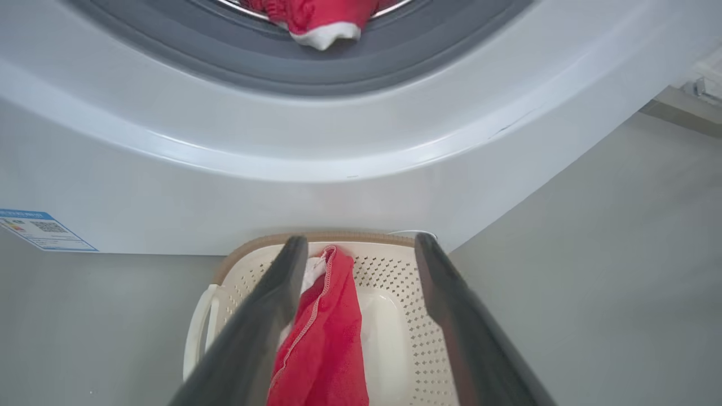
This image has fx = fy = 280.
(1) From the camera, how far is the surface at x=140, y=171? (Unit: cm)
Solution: Approx. 22.8 centimetres.
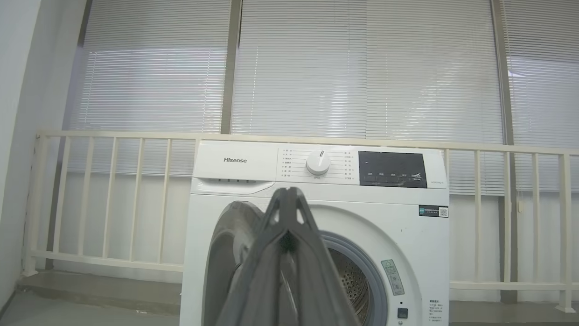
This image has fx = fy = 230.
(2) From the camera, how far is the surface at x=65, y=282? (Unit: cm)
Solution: Approx. 119.6 centimetres.
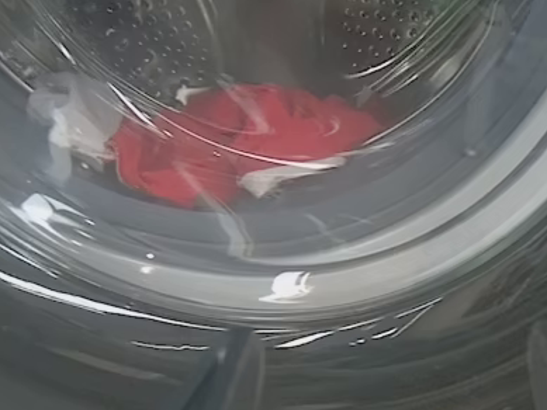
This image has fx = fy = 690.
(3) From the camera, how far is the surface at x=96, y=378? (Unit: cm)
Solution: Approx. 32.6 centimetres.
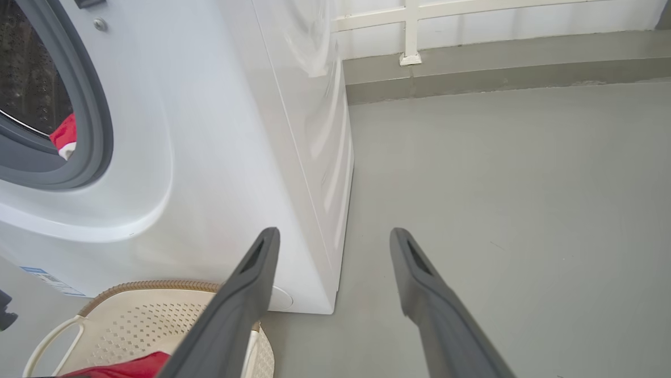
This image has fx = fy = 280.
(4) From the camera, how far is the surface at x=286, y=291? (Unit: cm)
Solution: Approx. 39.4 centimetres.
